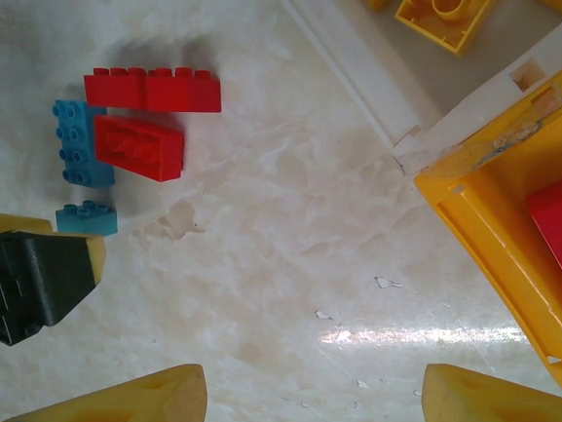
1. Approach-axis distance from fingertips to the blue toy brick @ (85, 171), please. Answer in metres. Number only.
0.22
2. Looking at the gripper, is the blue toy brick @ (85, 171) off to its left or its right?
left
